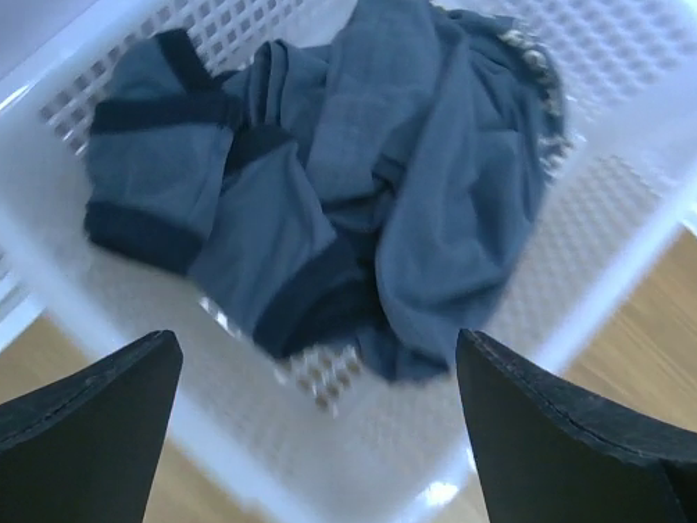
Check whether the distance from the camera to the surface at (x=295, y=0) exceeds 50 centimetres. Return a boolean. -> False
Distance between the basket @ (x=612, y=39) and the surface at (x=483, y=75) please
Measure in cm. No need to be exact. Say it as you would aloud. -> Eight centimetres.
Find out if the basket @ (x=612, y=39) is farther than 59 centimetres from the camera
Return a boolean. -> False
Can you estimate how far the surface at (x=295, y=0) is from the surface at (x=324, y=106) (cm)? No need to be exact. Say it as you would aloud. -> Eight centimetres.
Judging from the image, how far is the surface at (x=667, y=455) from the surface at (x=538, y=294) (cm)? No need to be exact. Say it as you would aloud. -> Twenty-four centimetres.
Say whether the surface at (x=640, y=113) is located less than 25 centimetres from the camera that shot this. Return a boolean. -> False
